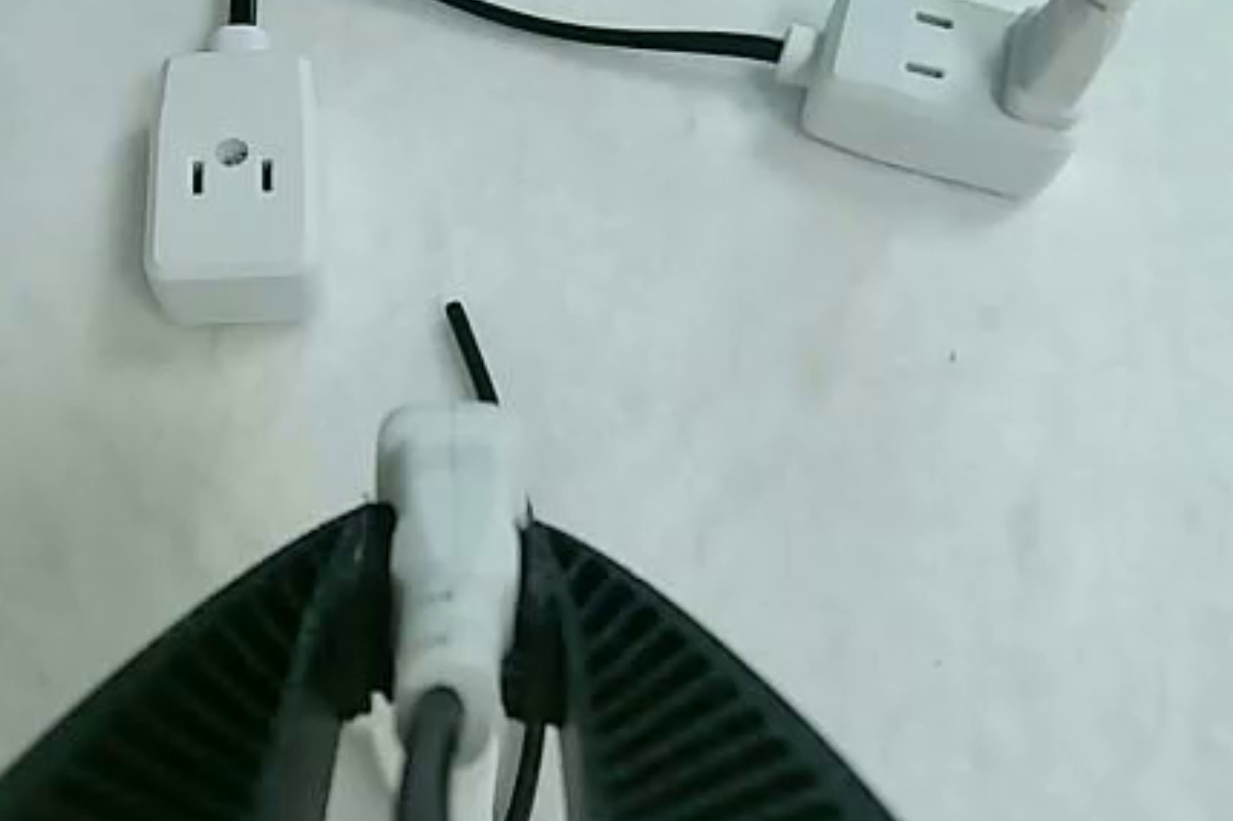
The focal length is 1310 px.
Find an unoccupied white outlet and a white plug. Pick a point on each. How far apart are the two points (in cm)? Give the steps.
Unoccupied white outlet: pixel (229, 188), depth: about 22.9 cm
White plug: pixel (442, 465), depth: about 13.7 cm
Difference across the image: about 5.8 cm
Depth difference = 22.9 - 13.7 = 9.2 cm
Total distance = sqrt(difference across the image^2 + depth difference^2) = sqrt(5.8^2 + 9.2^2) = 10.9 cm
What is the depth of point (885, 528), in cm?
22.7
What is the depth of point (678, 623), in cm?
11.5
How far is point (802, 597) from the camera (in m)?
0.222
